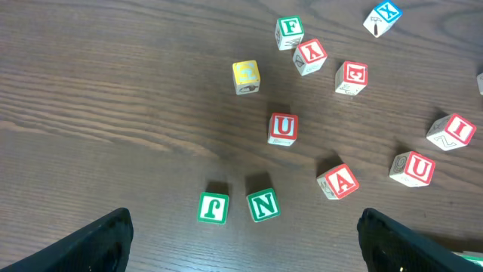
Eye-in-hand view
Would it be wrong to say the gripper is to the left of the green-lettered cube near column 289, row 27 in the wrist camera image?
=> no
Reading the image line by line, starting at the top like a page of text, which of the green-edged block near column 264, row 206 or the green-lettered cube near column 289, row 27 comes earlier?
=> the green-lettered cube
